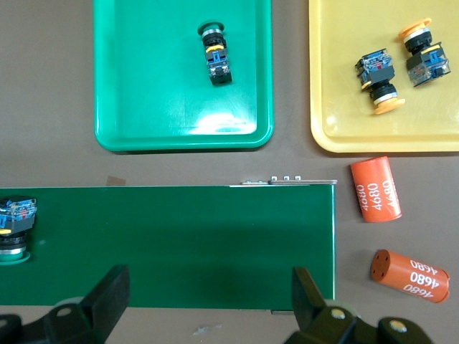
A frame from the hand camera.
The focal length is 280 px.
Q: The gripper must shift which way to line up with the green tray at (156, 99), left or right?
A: The answer is left.
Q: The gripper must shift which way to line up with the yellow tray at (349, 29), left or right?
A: The answer is right.
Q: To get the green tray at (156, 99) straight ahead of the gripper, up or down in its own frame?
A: For pointing at the green tray at (156, 99), the required vertical shift in the gripper's frame is up.
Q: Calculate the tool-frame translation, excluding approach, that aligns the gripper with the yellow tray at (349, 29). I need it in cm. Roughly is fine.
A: You'd move 18 centimetres to the right and 24 centimetres up.
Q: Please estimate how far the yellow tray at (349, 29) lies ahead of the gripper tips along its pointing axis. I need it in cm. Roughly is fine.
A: That'd be 26 centimetres.
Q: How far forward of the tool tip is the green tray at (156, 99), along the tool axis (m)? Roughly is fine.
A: 0.26 metres.
